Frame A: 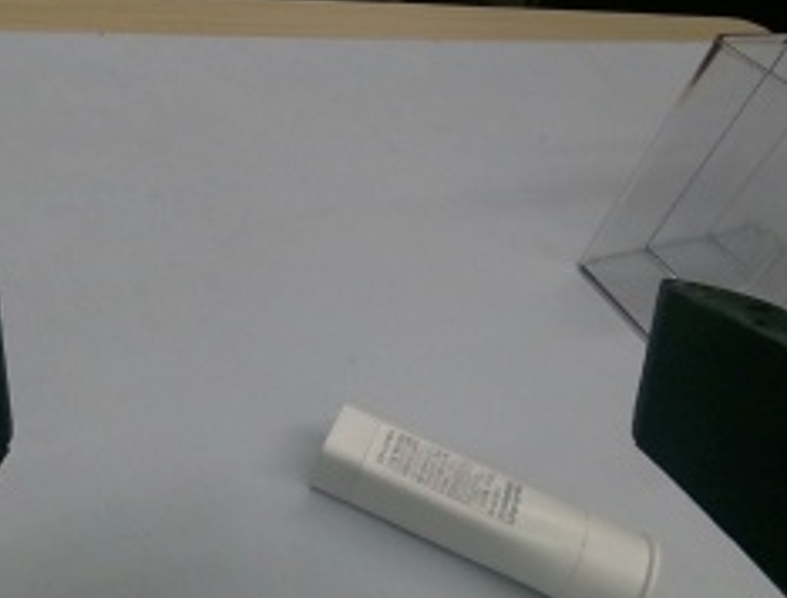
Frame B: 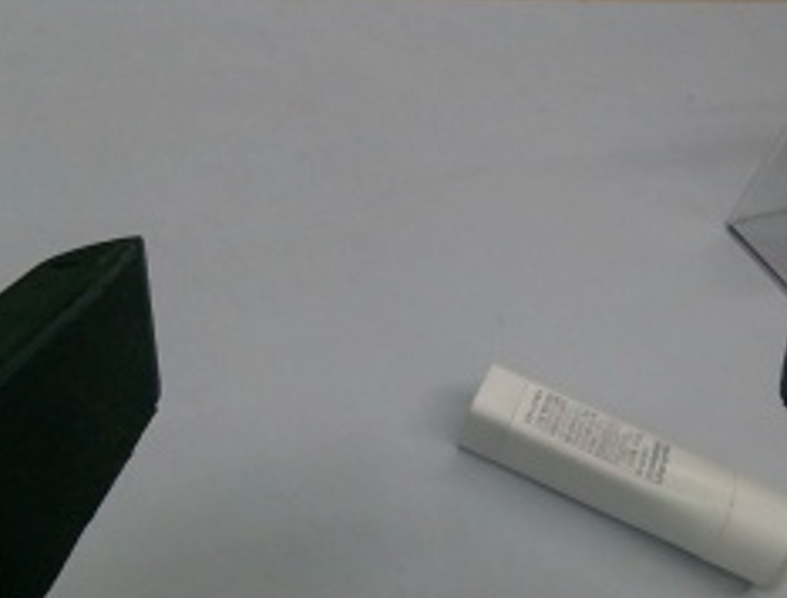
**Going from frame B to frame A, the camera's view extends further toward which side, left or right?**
right

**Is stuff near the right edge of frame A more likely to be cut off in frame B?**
yes

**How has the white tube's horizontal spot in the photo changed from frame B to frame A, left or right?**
left

